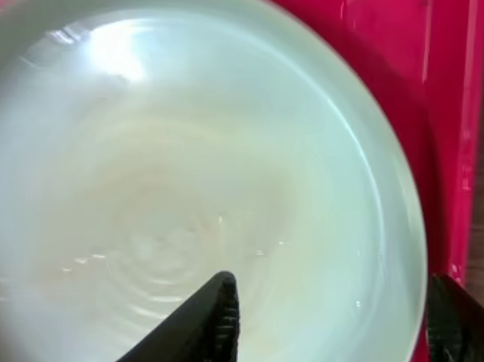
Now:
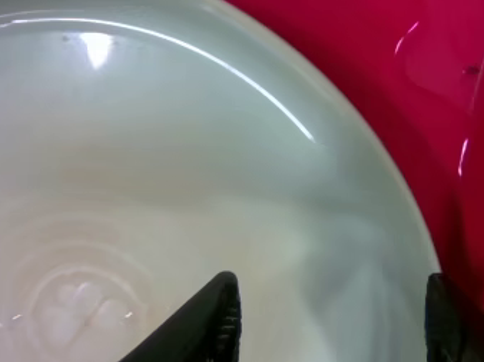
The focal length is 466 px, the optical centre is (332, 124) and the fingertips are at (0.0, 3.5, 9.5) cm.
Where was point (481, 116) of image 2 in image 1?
[435, 40]
